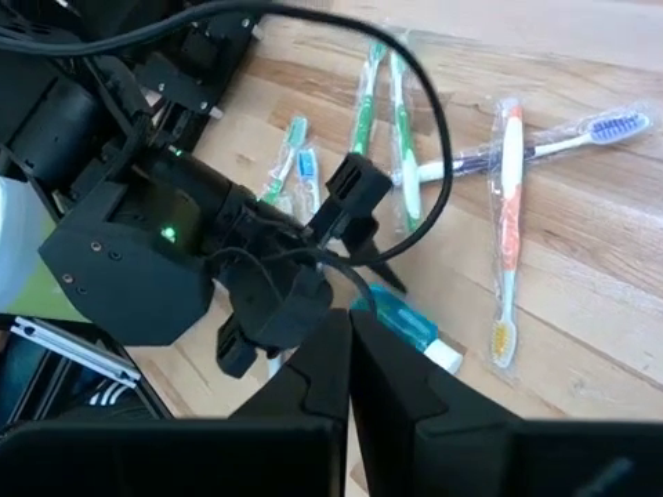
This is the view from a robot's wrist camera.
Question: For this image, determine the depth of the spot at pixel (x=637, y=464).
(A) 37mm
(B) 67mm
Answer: (A) 37mm

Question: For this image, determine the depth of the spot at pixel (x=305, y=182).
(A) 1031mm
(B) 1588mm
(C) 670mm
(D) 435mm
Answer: (D) 435mm

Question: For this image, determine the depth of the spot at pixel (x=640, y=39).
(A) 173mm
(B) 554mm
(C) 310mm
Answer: (C) 310mm

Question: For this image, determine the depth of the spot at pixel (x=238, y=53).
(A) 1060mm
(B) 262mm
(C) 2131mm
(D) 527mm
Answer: (D) 527mm

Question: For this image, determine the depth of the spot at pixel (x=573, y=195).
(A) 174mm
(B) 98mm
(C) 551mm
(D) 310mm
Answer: (D) 310mm

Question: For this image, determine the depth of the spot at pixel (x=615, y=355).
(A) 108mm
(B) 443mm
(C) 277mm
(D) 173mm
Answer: (C) 277mm

